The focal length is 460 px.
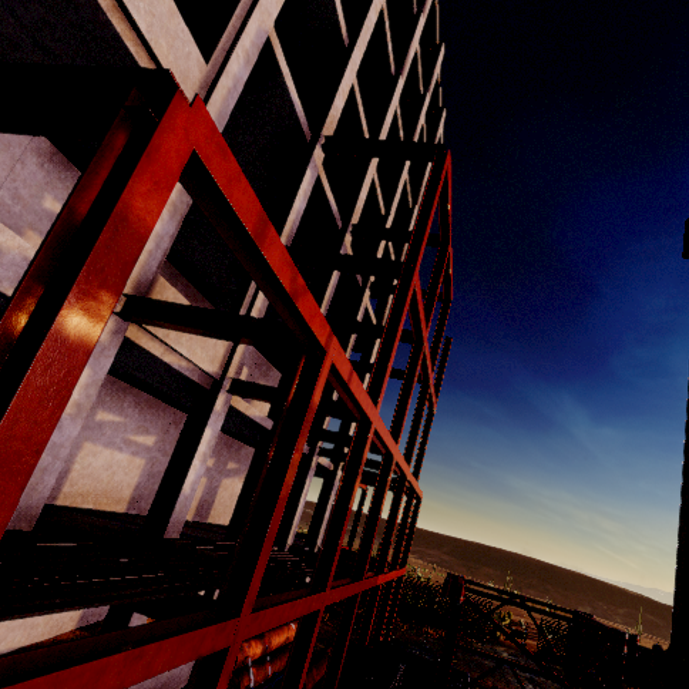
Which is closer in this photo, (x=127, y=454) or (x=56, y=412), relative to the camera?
(x=56, y=412)

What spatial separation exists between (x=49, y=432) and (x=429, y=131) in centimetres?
3131

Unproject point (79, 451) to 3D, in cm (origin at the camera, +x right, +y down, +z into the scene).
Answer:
(-727, 303, 1296)

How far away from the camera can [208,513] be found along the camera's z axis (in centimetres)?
1946

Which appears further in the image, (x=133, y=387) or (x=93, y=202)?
(x=133, y=387)

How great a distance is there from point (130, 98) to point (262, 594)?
17250 mm

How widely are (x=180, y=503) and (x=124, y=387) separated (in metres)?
5.13

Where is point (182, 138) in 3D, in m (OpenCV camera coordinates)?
(-1.12, -1.43, 3.48)

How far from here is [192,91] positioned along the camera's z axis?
9.37 m

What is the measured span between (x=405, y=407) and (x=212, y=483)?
9776 millimetres

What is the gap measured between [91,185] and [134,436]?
43.3ft

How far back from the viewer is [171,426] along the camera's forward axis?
16430 mm

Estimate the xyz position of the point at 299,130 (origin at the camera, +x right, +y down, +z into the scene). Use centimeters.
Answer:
(-123, -614, 1403)

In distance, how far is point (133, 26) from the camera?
8090 mm

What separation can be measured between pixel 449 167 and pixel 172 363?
9.49m

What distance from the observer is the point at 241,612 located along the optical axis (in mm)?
5524

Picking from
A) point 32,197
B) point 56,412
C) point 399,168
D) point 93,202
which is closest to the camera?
point 56,412

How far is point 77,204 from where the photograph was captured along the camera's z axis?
3191mm

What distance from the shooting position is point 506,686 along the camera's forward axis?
2018cm

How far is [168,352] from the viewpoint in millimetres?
9962

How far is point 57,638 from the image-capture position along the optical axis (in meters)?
13.0

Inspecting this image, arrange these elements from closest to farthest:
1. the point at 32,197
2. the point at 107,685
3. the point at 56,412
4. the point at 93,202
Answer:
1. the point at 56,412
2. the point at 93,202
3. the point at 107,685
4. the point at 32,197

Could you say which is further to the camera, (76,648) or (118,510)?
(118,510)
